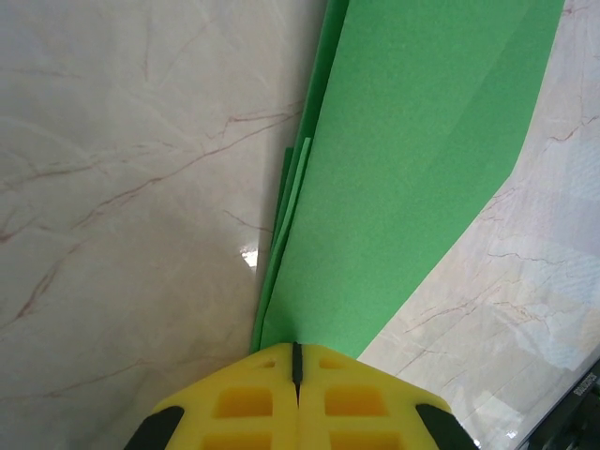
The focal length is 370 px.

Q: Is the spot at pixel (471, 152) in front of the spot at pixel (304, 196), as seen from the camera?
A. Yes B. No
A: B.
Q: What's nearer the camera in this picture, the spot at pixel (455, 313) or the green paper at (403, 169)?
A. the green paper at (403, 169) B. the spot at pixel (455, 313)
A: A.
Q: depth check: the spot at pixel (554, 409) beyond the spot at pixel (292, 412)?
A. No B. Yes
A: B.
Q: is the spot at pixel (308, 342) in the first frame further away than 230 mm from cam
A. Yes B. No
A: B.
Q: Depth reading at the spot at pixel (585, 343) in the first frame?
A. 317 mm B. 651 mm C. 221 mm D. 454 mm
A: A.
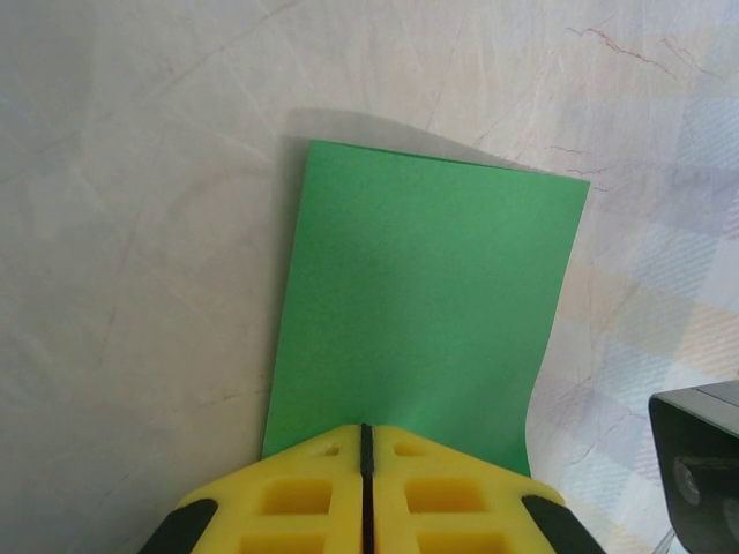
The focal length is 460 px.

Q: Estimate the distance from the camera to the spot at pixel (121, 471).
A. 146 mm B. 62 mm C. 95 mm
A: B.
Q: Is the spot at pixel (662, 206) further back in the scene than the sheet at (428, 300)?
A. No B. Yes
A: B.
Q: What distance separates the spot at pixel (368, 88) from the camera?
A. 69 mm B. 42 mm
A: A.
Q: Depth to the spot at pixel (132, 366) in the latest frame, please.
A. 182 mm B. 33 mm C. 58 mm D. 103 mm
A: C.
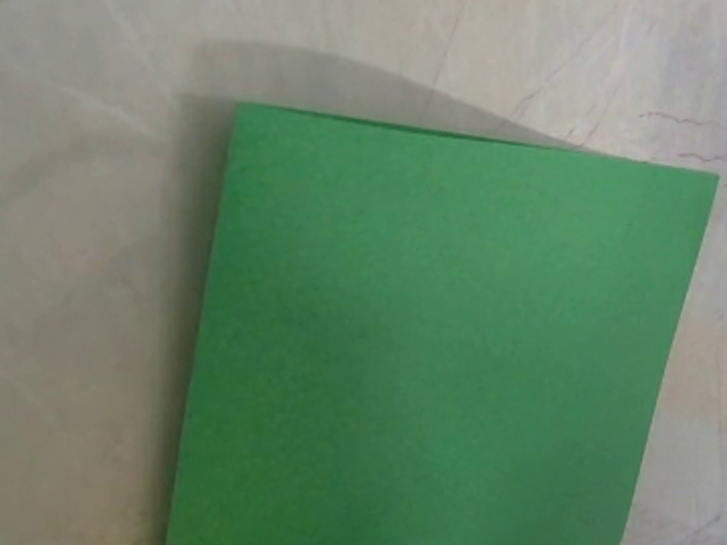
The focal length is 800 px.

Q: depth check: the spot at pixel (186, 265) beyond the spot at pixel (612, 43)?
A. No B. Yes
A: A.
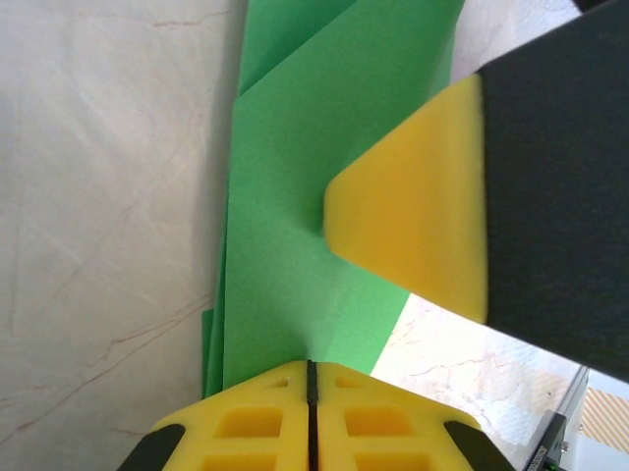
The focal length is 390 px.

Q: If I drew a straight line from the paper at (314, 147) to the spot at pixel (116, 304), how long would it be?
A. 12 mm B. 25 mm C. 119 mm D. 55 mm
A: D.
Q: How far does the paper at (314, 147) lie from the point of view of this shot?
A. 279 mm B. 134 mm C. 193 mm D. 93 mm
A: D.
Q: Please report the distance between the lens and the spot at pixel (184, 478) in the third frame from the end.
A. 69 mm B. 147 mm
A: A.
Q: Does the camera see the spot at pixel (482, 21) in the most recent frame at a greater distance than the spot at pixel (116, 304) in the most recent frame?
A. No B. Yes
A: B.
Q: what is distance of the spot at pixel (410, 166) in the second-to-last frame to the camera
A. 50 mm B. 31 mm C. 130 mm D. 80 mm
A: D.
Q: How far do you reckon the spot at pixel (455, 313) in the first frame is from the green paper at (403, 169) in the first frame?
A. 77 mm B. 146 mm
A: A.
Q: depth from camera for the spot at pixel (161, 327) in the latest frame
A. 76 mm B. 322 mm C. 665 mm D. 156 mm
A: A.
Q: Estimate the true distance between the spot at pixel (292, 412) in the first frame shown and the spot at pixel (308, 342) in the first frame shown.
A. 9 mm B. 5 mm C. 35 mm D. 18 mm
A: C.
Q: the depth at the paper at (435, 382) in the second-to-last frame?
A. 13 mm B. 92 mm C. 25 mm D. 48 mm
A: B.
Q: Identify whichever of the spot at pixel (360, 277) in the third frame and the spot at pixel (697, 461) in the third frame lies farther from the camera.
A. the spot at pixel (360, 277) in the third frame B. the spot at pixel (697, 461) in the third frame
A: B.
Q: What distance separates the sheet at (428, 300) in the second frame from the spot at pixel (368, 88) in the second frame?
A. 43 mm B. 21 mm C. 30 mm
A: A.
